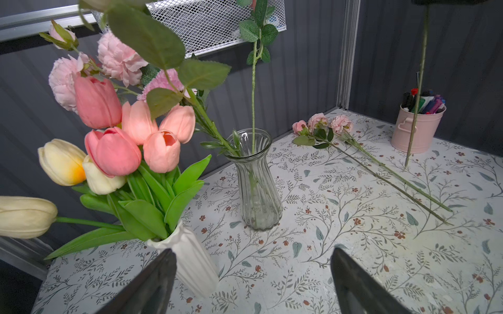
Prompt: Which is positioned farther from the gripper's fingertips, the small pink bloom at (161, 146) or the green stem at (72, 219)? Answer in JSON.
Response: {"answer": "green stem"}

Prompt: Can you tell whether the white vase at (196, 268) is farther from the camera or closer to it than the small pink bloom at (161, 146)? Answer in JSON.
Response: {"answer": "farther"}

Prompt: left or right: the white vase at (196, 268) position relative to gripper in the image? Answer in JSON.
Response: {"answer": "left"}

